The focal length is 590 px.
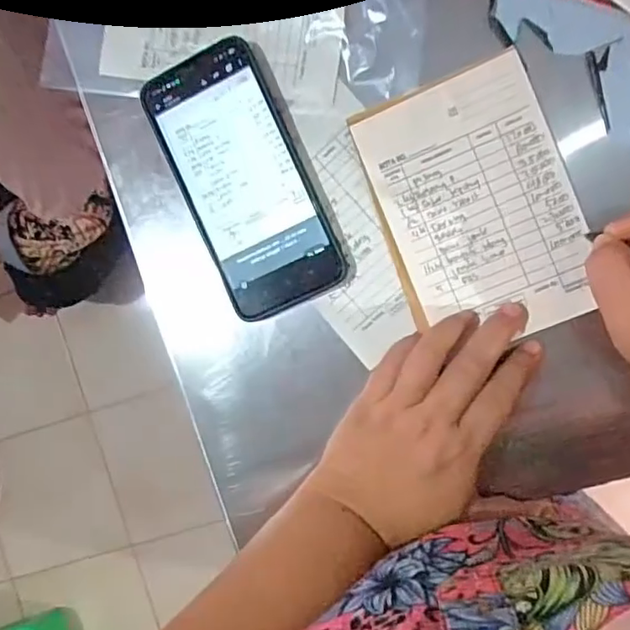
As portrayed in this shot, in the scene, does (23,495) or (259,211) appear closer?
(259,211)

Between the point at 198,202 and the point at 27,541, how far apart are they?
47.31 inches

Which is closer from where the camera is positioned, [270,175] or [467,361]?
[467,361]

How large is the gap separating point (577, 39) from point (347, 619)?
0.335 metres

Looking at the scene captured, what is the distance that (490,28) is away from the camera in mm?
345

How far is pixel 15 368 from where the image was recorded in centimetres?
125.5

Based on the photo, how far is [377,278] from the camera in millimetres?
368

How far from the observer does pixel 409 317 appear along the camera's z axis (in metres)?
0.365

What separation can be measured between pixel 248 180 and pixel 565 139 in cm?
19.1

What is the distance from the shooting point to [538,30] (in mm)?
342

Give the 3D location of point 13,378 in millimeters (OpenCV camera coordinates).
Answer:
(-648, 137, 1263)

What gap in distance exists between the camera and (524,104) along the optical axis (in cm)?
34.3

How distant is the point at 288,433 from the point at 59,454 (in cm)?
106.0

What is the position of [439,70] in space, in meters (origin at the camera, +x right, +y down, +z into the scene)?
(0.074, -0.145, 0.349)

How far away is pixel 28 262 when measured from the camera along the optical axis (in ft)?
3.087

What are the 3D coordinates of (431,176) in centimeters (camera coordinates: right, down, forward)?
(7.1, -8.4, 35.6)

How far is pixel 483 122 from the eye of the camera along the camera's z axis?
34.8 centimetres

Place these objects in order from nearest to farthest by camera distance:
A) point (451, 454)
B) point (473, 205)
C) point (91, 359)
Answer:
point (451, 454) < point (473, 205) < point (91, 359)

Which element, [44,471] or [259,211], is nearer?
[259,211]

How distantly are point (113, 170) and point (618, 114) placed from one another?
1.027ft

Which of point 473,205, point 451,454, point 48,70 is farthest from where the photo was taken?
point 48,70

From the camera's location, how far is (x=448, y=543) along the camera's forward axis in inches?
11.94

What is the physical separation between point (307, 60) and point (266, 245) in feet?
0.386
